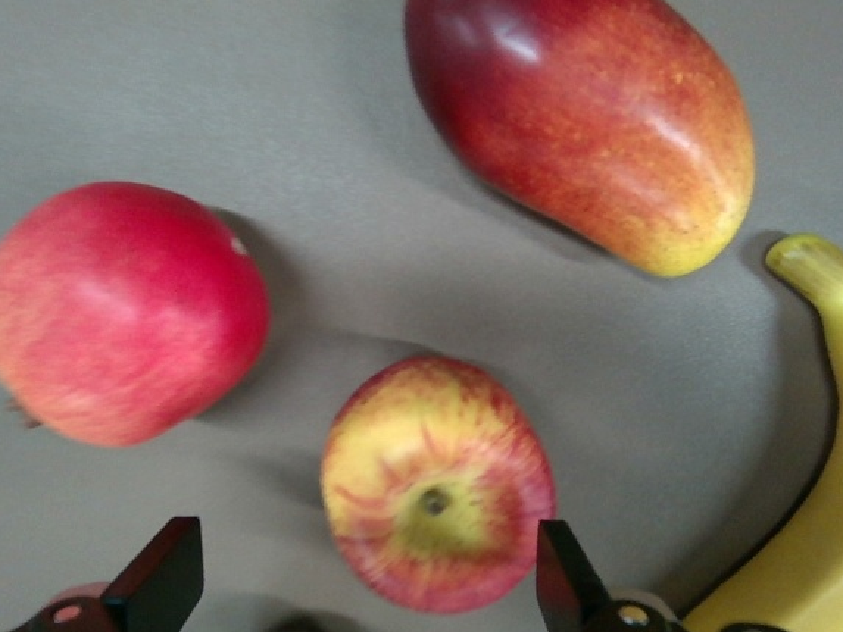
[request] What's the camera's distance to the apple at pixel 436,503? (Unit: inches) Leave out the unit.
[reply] 6
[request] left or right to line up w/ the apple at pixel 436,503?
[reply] right
